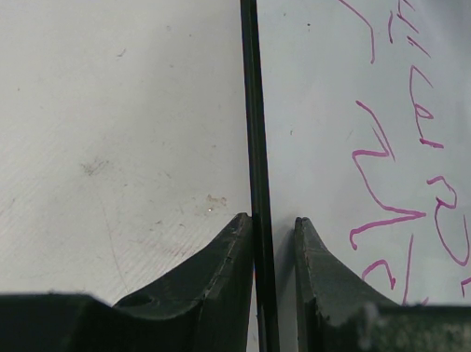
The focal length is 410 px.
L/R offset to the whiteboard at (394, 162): Right 6.0 centimetres
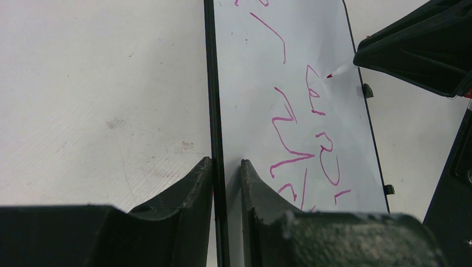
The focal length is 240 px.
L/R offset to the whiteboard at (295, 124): Right 5.6 centimetres
